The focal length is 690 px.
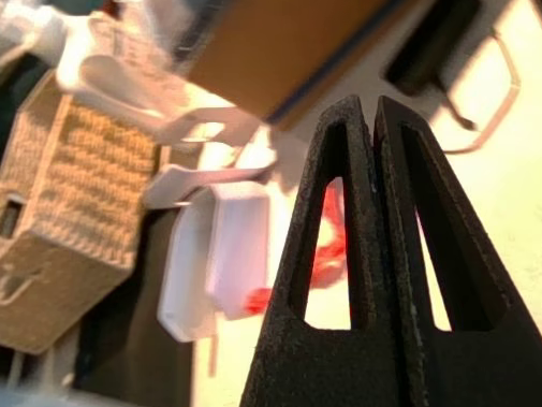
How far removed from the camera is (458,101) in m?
0.577

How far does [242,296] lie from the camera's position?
64.0 cm

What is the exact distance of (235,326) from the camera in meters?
0.695

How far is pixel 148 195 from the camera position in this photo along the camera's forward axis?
793 mm

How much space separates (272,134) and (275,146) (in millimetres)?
20

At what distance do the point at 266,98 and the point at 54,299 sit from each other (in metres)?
0.423

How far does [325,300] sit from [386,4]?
30.8 centimetres

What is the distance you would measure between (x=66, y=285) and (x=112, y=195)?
0.127 metres

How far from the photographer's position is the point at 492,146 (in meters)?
0.529

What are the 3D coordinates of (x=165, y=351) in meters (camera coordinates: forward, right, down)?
(0.785, -0.115, 0.159)

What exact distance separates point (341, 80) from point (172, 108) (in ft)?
0.877

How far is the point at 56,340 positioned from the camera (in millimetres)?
1046

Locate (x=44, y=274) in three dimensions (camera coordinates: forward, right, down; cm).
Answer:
(90.3, -28.5, 8.6)

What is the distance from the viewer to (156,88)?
2.894 feet

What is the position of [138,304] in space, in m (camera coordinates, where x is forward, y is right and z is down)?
(0.882, -0.163, 0.122)

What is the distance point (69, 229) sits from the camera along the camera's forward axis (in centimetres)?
86.0

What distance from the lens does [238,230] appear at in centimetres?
67.8
